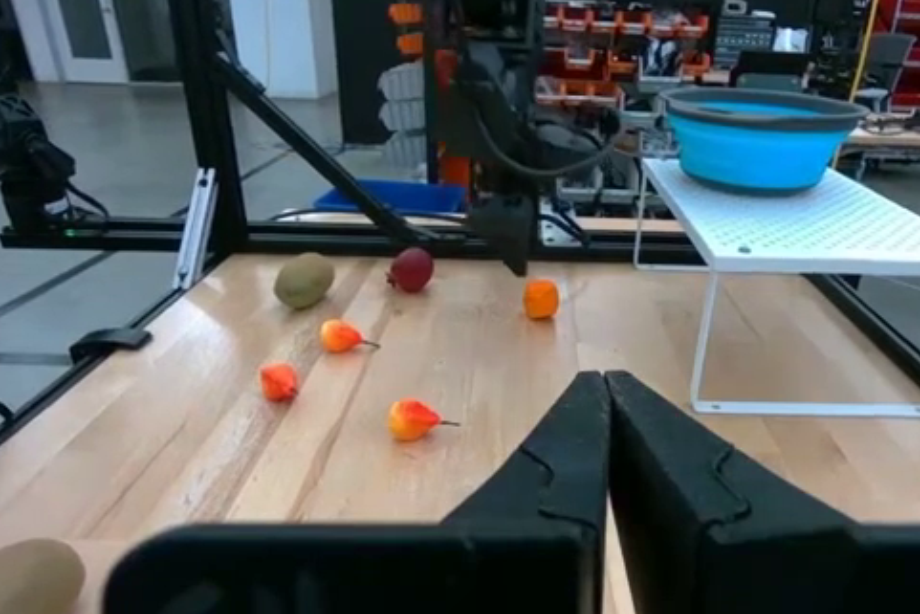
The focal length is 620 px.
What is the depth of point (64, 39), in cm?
517.8
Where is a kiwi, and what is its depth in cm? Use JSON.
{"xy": [12, 593], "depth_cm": 28.2}
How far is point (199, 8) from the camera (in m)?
0.655
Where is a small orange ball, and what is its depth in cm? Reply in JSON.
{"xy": [540, 289], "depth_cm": 63.1}
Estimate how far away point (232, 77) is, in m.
0.683
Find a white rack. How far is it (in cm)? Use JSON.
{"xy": [832, 230], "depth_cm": 50.1}
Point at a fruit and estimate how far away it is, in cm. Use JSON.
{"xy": [305, 274], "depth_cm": 63.5}
